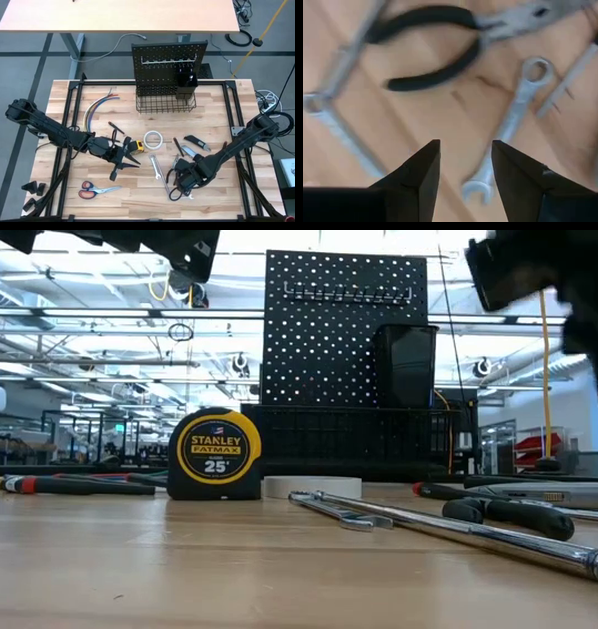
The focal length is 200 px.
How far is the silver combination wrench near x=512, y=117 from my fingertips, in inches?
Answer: about 2.3 inches
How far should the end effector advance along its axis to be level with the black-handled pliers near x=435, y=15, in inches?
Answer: about 2.2 inches
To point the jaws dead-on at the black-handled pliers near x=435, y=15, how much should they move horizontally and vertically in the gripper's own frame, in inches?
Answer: 0.8 inches to the left; 2.8 inches up
